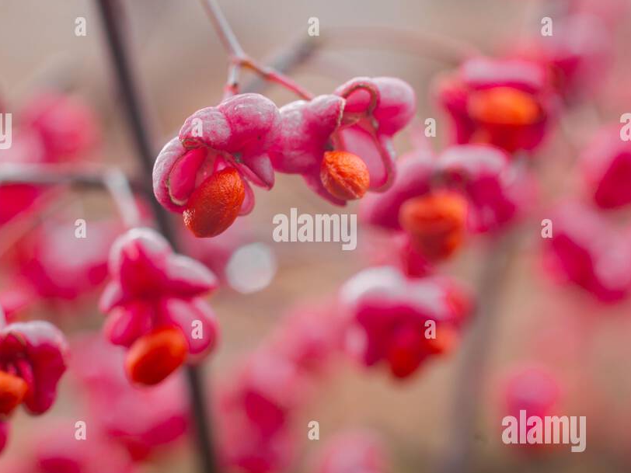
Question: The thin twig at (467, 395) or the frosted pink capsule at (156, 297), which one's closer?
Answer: the frosted pink capsule

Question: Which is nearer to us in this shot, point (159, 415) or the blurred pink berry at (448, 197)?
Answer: the blurred pink berry at (448, 197)

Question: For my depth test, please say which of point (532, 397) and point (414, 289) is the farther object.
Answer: point (532, 397)

